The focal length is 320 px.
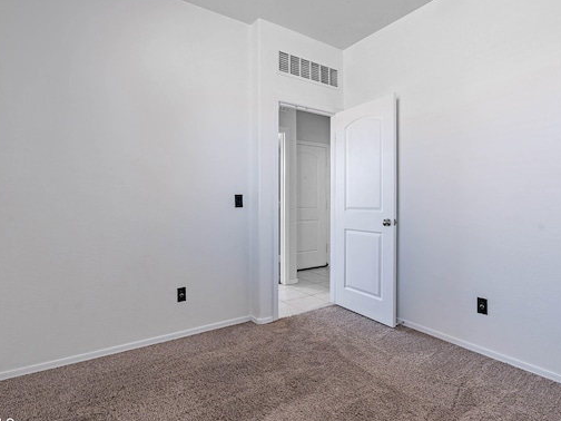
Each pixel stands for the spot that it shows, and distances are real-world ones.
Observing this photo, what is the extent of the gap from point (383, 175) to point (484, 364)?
1624mm

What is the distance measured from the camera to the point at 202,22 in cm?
274

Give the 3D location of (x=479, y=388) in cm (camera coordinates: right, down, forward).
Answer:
(118, 105, 187)

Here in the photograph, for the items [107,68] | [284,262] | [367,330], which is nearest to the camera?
[107,68]

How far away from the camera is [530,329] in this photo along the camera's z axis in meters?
2.06

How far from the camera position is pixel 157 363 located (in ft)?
7.35

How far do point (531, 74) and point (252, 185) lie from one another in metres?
2.22

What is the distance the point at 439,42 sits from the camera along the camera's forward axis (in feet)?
8.38

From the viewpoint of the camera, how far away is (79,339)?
2274 millimetres

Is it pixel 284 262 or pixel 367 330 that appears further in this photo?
pixel 284 262

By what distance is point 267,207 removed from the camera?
2.96 m

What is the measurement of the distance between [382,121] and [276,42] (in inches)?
48.5

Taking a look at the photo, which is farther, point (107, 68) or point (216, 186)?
point (216, 186)

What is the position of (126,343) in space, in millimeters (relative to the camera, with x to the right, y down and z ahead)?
(-1151, 995, 2445)

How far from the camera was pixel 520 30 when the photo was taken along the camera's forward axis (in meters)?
2.08

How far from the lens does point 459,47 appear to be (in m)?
2.42

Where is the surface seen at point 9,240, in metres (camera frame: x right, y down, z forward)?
(-1.69, 0.18, 2.06)

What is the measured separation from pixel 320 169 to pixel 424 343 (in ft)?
11.8

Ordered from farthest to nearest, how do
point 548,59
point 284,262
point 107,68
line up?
point 284,262
point 107,68
point 548,59

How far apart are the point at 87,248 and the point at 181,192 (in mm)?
778

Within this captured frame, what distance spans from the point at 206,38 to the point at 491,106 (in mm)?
2326

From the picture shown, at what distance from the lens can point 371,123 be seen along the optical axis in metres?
3.02
